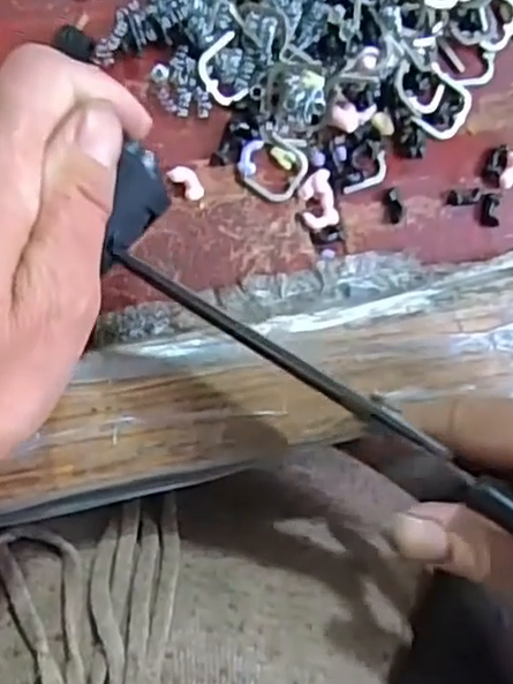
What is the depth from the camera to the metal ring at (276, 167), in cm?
24.8
